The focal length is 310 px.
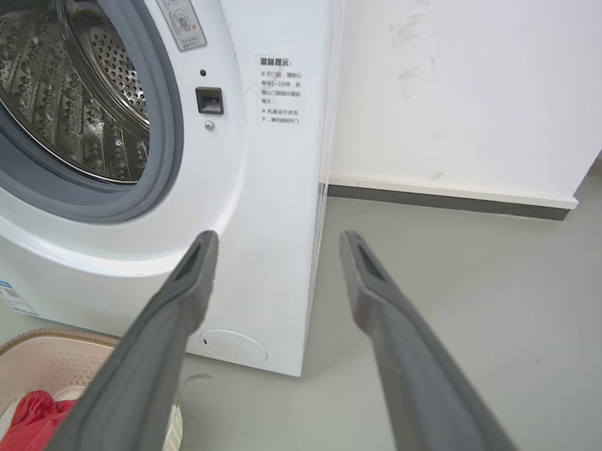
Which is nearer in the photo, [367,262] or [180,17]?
[367,262]

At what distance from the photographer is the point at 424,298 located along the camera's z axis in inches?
27.89

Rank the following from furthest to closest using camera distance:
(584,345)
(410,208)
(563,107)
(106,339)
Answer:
1. (410,208)
2. (563,107)
3. (584,345)
4. (106,339)

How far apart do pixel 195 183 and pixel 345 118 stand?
0.625 m

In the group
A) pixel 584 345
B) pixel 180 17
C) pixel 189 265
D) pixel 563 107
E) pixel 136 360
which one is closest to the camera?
pixel 136 360

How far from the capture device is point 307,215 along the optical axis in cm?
30.1

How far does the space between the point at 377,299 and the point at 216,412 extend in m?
0.544

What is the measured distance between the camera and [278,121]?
0.244 metres

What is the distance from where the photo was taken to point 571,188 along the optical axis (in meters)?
0.851

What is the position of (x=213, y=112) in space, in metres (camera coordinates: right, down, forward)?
(-0.077, -0.100, 0.265)

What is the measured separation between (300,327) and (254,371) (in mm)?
206

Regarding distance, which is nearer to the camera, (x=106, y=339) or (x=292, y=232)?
(x=292, y=232)

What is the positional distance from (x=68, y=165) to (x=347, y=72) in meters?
0.643

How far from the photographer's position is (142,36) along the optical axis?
0.233m

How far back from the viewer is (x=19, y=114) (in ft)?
1.348

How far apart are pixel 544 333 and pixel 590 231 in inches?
17.63

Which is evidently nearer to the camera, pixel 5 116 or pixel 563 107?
pixel 5 116

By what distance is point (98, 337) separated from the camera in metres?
0.435

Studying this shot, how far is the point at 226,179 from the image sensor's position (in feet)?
1.006

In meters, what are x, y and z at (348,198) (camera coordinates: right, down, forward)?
(0.149, -0.088, 1.002)

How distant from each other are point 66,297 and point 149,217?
0.946 feet

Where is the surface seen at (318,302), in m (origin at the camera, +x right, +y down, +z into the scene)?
(0.038, 0.171, 0.690)

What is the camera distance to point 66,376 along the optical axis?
486 millimetres
